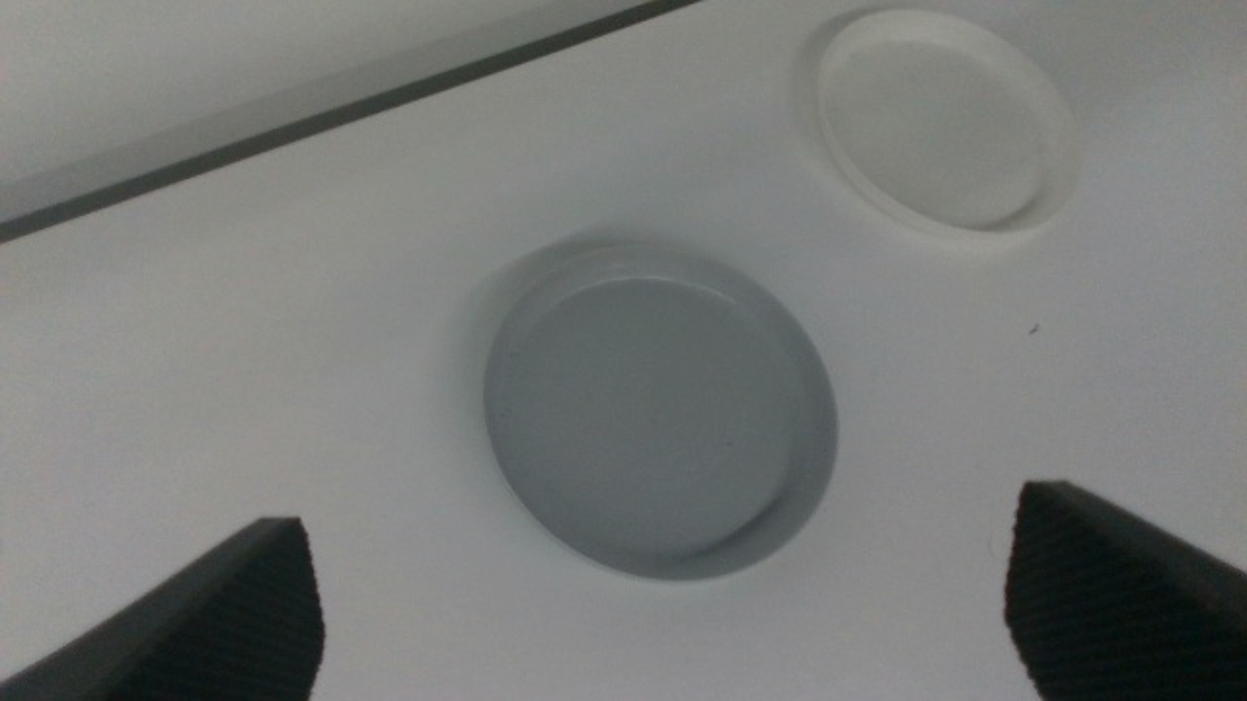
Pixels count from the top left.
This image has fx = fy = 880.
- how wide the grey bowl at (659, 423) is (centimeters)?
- 18.8 centimeters
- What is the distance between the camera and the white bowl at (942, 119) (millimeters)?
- 606 millimeters
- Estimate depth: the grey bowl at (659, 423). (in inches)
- 18.0 inches
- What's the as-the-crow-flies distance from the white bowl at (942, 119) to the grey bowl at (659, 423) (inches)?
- 12.5 inches
